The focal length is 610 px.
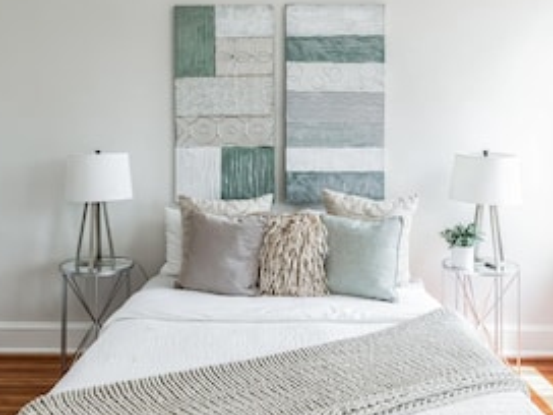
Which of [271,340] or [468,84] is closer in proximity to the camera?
[271,340]

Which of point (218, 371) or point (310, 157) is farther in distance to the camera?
point (310, 157)

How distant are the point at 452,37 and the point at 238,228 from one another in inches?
68.0

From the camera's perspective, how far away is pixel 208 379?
2125 mm

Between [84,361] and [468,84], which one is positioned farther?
[468,84]

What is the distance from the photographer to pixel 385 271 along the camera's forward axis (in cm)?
311

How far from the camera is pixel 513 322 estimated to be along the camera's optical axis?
3.85 m

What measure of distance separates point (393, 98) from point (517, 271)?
1.19m

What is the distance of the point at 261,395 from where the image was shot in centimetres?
198

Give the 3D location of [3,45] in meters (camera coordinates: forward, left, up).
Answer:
(3.62, 1.67, 0.99)

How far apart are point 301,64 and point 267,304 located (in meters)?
1.45

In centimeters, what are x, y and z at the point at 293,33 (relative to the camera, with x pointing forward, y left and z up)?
(356, -10, 104)

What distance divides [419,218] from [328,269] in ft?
2.78

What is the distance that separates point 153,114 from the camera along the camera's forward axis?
366cm

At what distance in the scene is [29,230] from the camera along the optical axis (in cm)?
377

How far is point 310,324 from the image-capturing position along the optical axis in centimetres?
273

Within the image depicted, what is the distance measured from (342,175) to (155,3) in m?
1.54

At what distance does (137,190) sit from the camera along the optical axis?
147 inches

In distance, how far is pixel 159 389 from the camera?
80.6 inches

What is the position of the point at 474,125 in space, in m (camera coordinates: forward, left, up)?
(3.67, -1.18, 0.50)

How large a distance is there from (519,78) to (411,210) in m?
1.06
